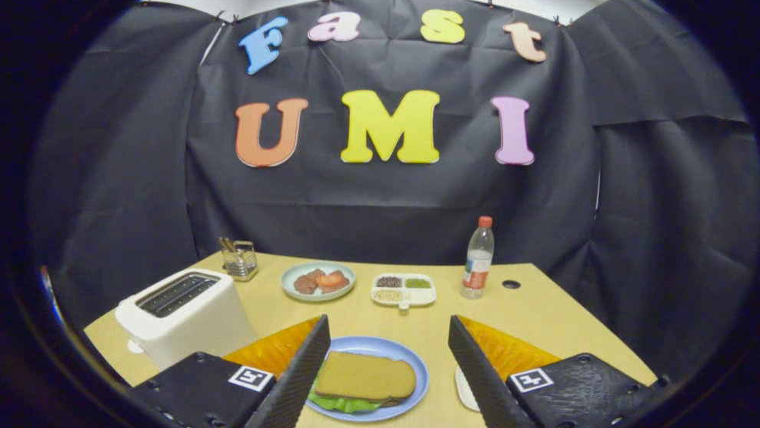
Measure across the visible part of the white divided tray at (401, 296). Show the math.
Real size ≈ 16.0 cm
Edges: (371, 292), (435, 292)
Size in the image = 435 - 371 = 64 px
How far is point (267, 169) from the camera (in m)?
0.825
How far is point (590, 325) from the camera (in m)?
0.379
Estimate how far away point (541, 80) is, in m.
0.759
